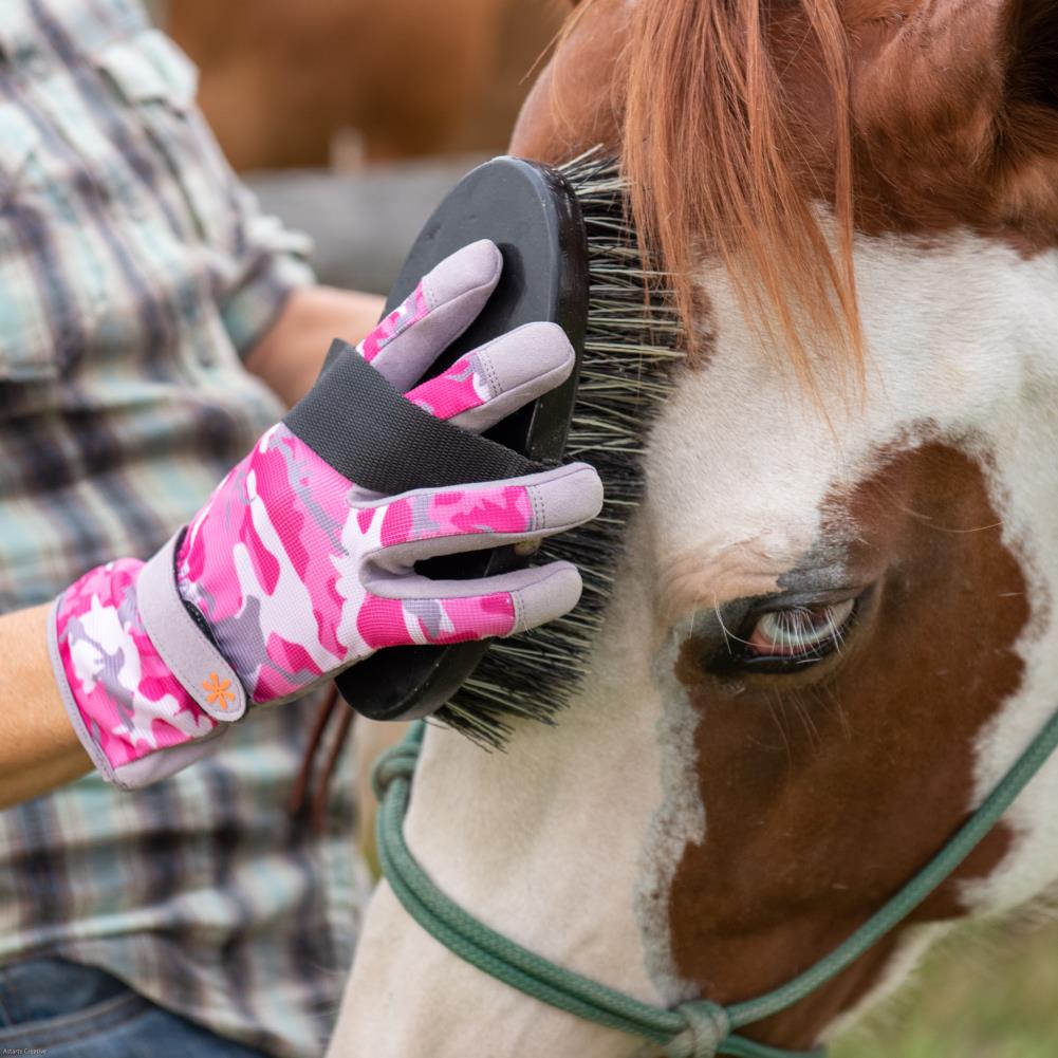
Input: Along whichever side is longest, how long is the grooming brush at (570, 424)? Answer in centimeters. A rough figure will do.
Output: around 21 centimeters
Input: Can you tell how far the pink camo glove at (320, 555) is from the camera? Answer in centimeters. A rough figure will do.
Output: around 73 centimeters
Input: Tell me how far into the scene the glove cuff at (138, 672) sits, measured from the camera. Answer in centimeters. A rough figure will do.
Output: around 76 centimeters
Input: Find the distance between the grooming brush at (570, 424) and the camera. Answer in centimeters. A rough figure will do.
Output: around 75 centimeters
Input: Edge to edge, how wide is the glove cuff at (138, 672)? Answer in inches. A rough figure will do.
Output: around 3 inches
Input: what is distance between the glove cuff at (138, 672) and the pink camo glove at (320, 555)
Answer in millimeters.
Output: around 84 millimeters
